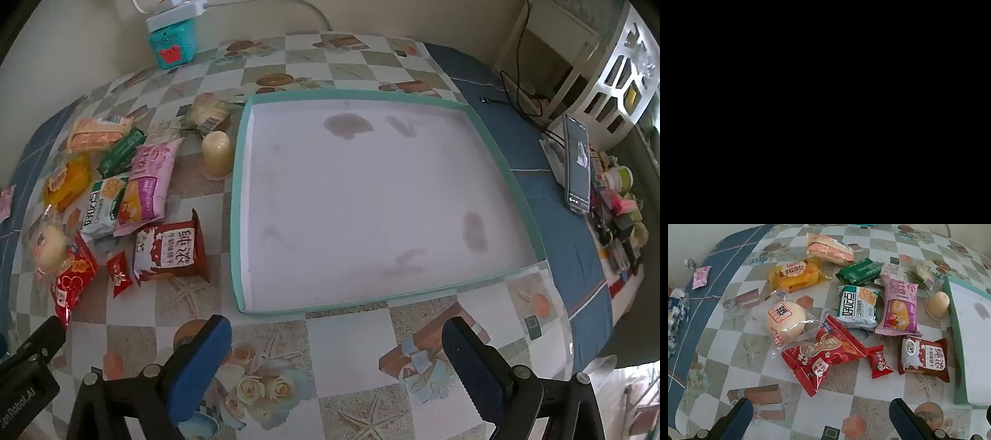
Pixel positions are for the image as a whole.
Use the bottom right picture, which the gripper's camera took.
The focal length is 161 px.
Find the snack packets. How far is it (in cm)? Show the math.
Pixel: (847, 319)
Opposite edges: (838, 305), (876, 309)
Size in the image = sqrt((876 - 838)^2 + (309 - 305)^2) = 38 px
Physical size: about 5.4 cm
Depth = focal length * physical size / size in the image = 161 * 5.4 / 38 = 22.9 cm
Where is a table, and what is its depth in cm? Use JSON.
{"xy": [794, 434], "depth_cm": 19.0}
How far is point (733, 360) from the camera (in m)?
0.25
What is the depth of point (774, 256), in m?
0.34
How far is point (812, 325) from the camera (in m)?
0.25
